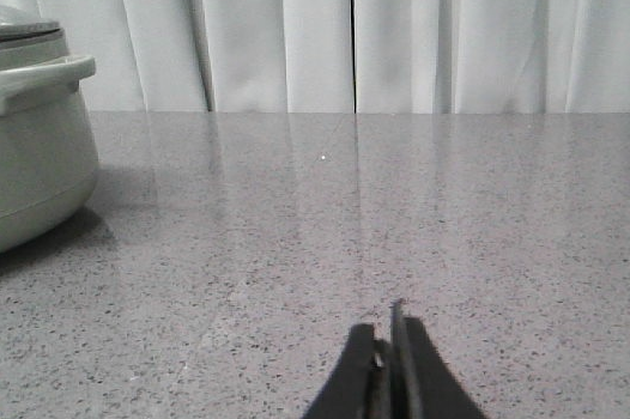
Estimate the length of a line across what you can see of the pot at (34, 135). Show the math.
True span ≈ 13.9 cm
Opposite edges: (48, 20), (48, 230)
Span in pixels = 230 − 20 = 210 px
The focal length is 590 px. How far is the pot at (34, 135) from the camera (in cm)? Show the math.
Depth = focal length × true span / span in pixels = 590 × 13.9 / 210 = 39.1 cm
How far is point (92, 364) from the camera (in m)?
0.284
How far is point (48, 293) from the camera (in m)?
0.347
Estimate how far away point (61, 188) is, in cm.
39.6
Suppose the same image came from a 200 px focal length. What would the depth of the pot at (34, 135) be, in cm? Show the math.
Depth = focal length × true span / span in pixels = 200 × 13.9 / 210 = 13.2 cm
